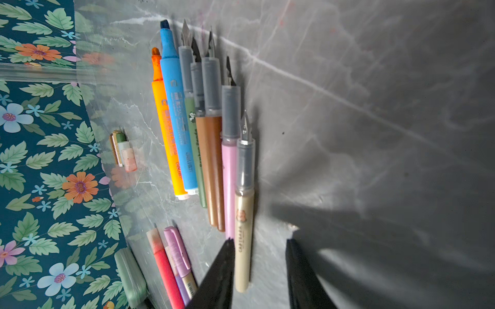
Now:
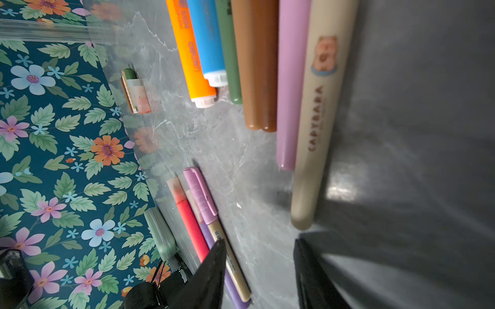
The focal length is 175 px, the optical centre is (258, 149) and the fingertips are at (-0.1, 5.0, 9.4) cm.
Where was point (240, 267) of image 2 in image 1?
out of view
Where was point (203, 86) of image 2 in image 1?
[184, 190]
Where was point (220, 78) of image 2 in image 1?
[195, 191]
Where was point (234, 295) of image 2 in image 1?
out of view
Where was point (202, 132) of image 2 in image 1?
[182, 205]
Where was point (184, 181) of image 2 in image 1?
[163, 238]
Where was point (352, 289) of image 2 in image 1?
out of view
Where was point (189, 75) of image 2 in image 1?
[174, 175]
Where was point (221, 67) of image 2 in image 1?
[195, 187]
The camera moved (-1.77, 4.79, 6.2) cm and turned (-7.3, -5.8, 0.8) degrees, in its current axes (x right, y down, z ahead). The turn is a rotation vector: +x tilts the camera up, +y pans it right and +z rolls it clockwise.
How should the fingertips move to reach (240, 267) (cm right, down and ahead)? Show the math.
In image 1: out of view, so can't triangulate
Depth by eye ≈ 17.6 cm
Right of the camera ≈ -1.9 cm
Down from the camera ≈ 11.3 cm
From the fingertips = (right, down, depth) − fingertips = (-1.9, 11.3, 17.6) − (-0.1, 5.0, 9.4) = (-1.8, 6.3, 8.2) cm
Would the fingertips close on that exact spot? no
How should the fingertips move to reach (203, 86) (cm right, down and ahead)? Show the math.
In image 1: (184, 190)
Lens distortion: small, but non-square pixels can throw off triangulation
Depth by eye ≈ 10.2 cm
Right of the camera ≈ -3.2 cm
Down from the camera ≈ -3.4 cm
From the fingertips = (right, down, depth) − fingertips = (-3.2, -3.4, 10.2) − (-0.1, 5.0, 9.4) = (-3.1, -8.4, 0.8) cm
Would the fingertips close on that exact spot? no
